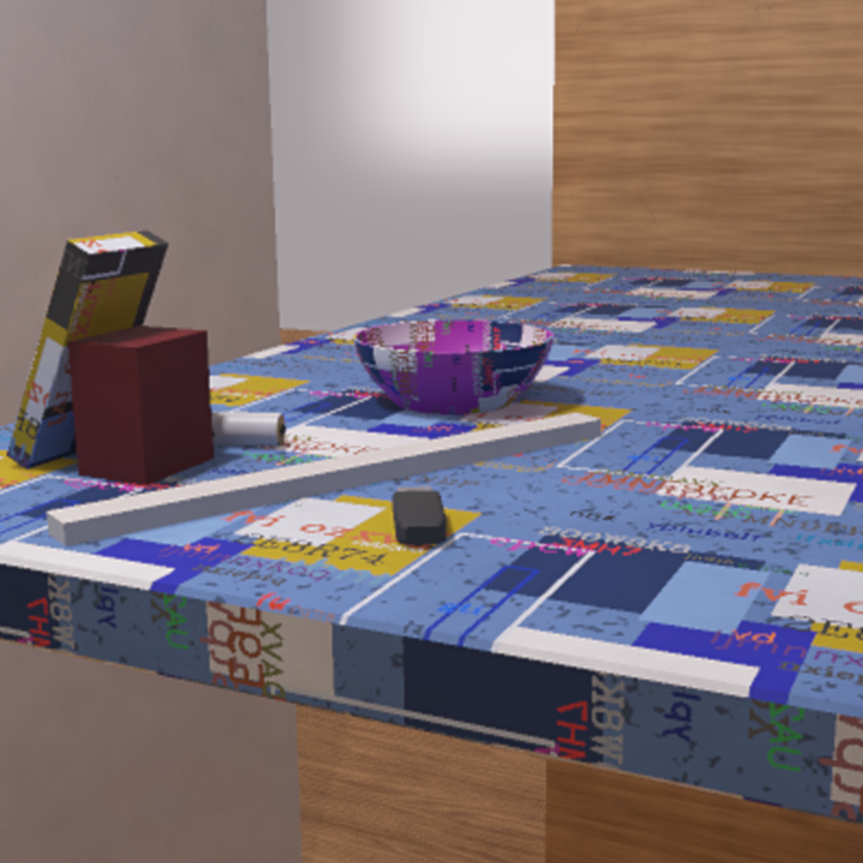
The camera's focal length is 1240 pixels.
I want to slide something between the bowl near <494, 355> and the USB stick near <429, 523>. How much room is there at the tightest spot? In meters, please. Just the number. 0.123
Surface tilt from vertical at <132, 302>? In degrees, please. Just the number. 25
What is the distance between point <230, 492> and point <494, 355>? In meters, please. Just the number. 0.165
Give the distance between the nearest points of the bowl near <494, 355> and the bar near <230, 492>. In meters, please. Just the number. 0.038
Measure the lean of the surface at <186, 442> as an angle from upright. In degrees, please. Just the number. 0
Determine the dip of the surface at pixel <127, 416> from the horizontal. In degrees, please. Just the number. 90
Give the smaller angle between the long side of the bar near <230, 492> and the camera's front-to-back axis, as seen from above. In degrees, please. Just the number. 55
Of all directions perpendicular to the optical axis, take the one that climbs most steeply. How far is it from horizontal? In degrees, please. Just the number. 76
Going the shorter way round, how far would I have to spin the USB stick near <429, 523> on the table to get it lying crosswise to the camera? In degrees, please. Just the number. 86
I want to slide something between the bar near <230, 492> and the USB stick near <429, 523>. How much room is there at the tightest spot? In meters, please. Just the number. 0.029
